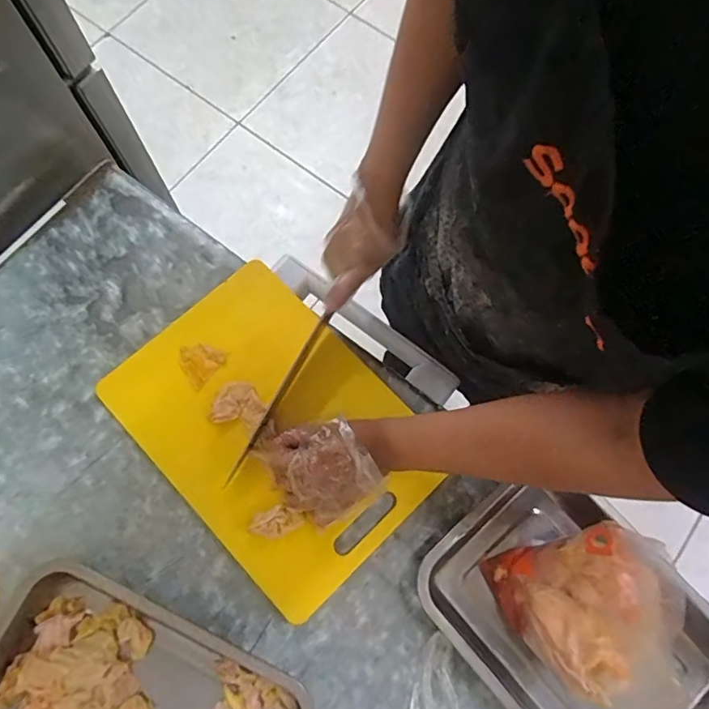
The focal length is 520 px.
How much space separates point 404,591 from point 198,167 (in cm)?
155.2

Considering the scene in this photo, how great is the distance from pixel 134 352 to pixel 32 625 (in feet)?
0.97

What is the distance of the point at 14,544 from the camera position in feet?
1.76

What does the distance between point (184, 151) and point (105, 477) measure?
4.688 ft

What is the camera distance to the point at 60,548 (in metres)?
0.54

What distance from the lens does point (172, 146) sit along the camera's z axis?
5.655 feet

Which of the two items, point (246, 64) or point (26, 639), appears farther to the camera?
point (246, 64)

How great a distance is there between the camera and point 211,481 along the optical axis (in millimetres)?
548

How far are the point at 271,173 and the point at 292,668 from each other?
1.52 metres

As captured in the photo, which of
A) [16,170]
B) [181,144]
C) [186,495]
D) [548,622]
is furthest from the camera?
[181,144]

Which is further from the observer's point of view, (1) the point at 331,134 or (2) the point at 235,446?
(1) the point at 331,134

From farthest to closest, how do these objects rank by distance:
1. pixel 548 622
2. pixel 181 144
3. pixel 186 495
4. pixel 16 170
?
pixel 181 144, pixel 16 170, pixel 186 495, pixel 548 622

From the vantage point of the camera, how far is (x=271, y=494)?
562 millimetres

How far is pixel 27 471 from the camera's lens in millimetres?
565

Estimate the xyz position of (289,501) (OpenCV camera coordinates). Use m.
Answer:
(-0.067, 0.152, 0.528)

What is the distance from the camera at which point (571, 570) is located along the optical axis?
50.8 centimetres

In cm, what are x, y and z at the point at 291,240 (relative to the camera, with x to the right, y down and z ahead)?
(-19.8, -35.8, 163.9)

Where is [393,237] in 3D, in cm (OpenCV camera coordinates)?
(4.0, -11.9, 53.1)

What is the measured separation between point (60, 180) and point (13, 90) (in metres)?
0.15

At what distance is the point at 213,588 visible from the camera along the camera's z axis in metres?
0.53

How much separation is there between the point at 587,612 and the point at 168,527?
432mm

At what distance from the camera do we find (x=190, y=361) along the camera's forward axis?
1.944ft
